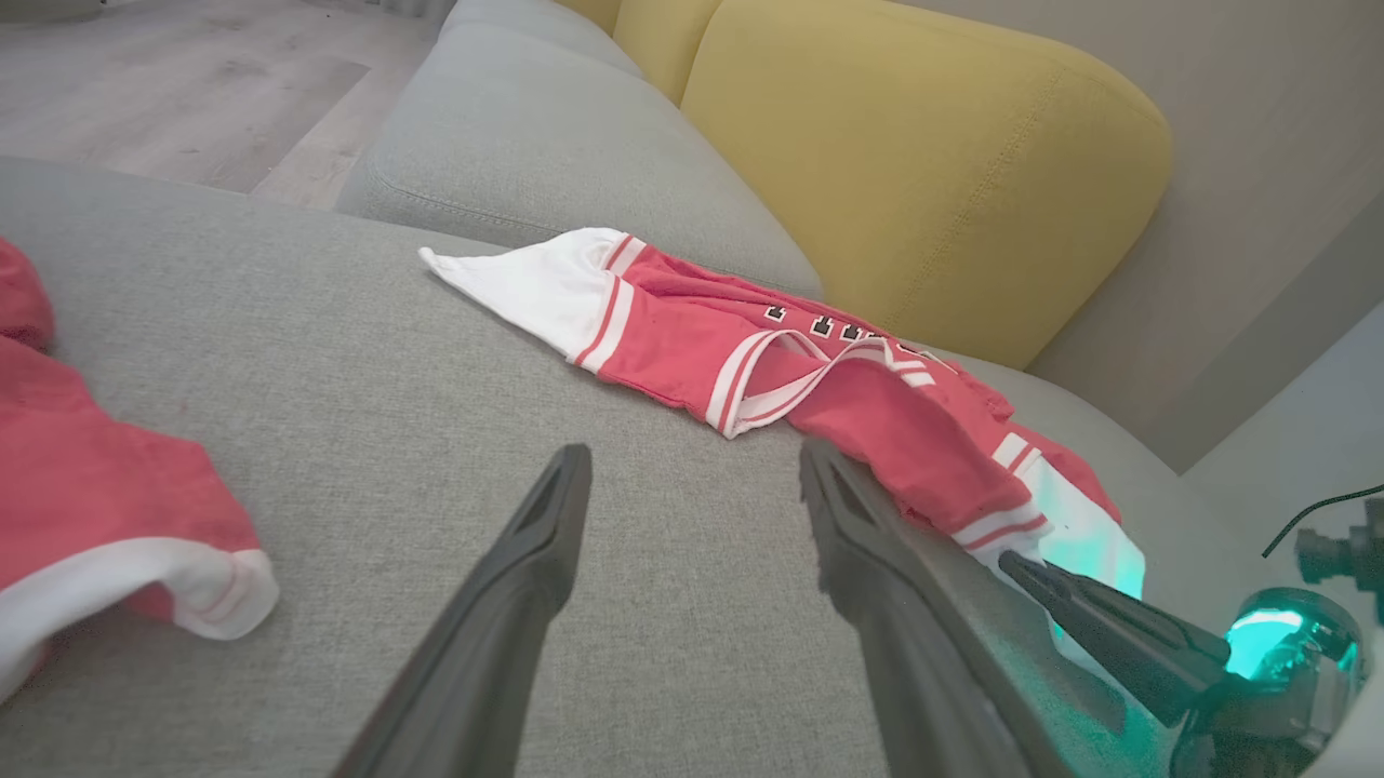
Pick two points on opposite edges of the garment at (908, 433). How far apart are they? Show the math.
Real size ≈ 39.3 cm
Edge pixels: (525, 247), (1131, 542)
Apparent size = √((1131 − 525)² + (542 − 247)²) = 674 px
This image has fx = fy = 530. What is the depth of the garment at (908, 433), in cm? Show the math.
Distance from the camera = focal length × real size / apparent size = 530 × 39.3 / 674 = 30.9 cm
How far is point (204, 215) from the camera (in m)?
0.279
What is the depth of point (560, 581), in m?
0.083
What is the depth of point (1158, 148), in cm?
58.9
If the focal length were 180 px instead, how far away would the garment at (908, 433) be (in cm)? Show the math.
Distance from the camera = focal length × real size / apparent size = 180 × 39.3 / 674 = 10.5 cm
